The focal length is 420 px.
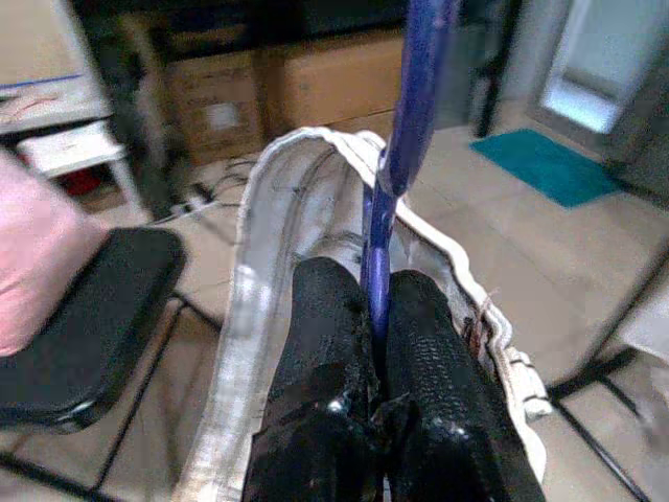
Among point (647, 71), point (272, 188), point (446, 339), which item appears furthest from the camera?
point (647, 71)

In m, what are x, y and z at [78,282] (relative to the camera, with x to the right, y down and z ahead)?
(-0.425, 0.061, 0.700)

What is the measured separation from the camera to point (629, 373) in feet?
2.861

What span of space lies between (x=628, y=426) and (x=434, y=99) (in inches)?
38.94

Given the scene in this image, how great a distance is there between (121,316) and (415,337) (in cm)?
68.1

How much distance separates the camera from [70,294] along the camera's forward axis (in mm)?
678

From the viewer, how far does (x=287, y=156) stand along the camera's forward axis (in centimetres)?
14.7

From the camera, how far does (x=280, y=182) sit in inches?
6.12

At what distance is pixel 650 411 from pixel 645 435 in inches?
1.84

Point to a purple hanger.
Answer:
(402, 126)

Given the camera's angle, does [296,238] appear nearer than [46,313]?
Yes

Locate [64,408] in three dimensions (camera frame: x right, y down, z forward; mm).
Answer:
(-337, 201, 525)

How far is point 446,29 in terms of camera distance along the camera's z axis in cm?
5.8

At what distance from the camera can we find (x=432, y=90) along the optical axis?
61 mm

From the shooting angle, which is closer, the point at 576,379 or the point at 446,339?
the point at 446,339

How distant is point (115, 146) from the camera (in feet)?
3.966

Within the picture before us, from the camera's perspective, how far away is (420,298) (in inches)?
3.02

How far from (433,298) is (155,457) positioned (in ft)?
2.917
